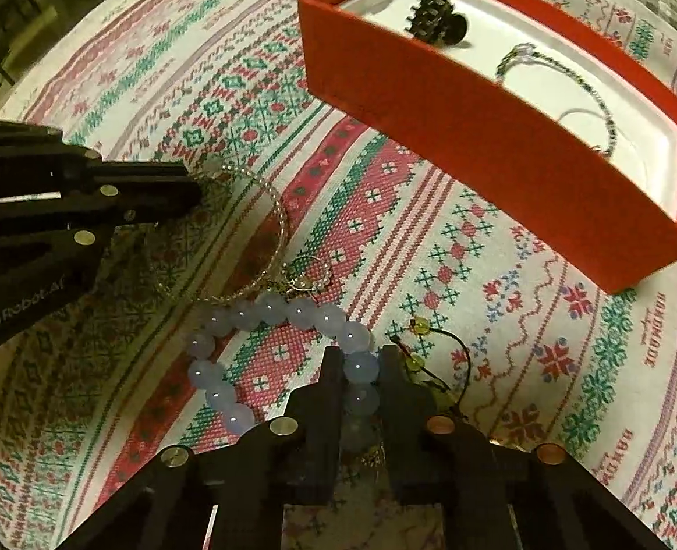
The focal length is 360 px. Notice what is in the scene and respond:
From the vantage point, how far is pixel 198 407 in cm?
12.4

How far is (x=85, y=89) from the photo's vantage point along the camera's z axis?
191mm

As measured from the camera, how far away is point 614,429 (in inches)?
4.14

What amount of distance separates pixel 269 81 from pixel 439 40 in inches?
3.46

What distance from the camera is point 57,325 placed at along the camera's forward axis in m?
0.127

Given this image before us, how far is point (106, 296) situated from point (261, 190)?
8.4 centimetres

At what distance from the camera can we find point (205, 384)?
0.414 feet

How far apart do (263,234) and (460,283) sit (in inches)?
3.15

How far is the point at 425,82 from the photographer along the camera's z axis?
0.113 metres

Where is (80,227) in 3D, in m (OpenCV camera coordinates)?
(-0.081, -0.014, 0.090)

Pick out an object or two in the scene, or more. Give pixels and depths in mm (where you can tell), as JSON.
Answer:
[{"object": "pale blue bead bracelet", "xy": [251, 315]}, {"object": "black hair clip", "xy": [436, 20], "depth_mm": 118}, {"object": "thin silver bangle", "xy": [268, 229]}, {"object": "red box", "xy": [483, 146], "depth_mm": 120}, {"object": "thin chain bracelet", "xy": [566, 89]}]

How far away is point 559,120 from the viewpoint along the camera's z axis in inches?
4.66

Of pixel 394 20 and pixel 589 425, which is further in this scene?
pixel 394 20

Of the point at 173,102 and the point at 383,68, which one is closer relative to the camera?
the point at 383,68

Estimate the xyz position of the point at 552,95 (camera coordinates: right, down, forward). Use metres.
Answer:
(0.092, -0.078, 0.121)

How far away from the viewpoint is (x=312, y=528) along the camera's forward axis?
105 millimetres

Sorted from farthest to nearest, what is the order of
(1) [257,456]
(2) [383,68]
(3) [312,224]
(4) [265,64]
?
(4) [265,64]
(3) [312,224]
(2) [383,68]
(1) [257,456]

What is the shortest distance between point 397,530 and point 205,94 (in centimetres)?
21.9
